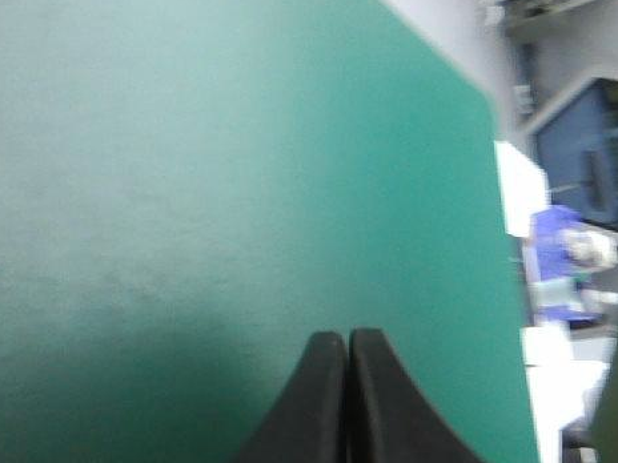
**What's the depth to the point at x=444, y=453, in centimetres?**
7.8 cm

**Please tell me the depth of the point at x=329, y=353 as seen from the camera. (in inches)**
4.2 in

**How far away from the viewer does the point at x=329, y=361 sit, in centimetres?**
10.3 cm

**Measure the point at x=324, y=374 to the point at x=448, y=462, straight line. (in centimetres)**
2.7 cm

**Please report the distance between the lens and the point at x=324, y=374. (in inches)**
3.9 in

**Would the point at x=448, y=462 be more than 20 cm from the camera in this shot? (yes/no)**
No

